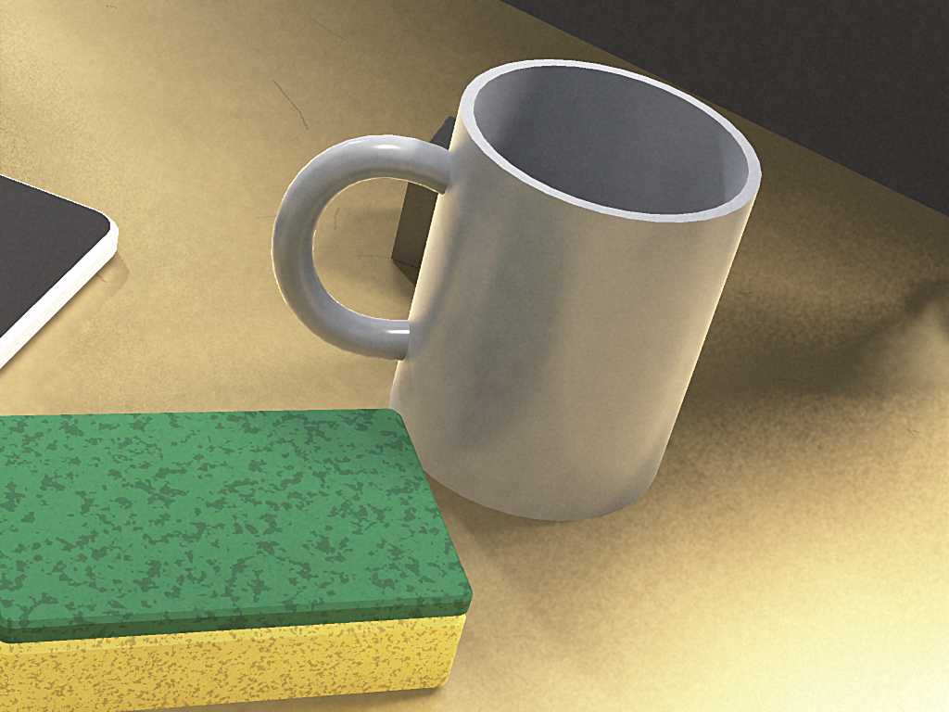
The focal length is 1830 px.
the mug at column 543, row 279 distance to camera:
0.403 m
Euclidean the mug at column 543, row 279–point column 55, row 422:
0.110 m
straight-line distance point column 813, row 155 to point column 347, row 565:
0.313 m
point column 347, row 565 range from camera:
0.372 m
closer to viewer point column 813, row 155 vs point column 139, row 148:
point column 139, row 148
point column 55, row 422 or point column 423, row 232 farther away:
point column 423, row 232
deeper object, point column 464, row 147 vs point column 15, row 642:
point column 464, row 147
